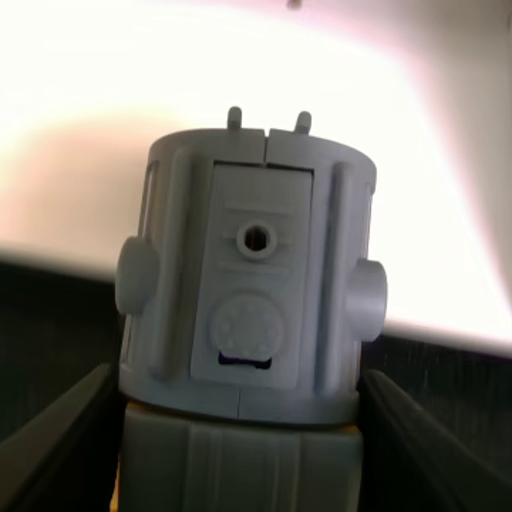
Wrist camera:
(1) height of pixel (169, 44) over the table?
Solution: 0.0 inches
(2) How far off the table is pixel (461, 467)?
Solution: 4.2 inches
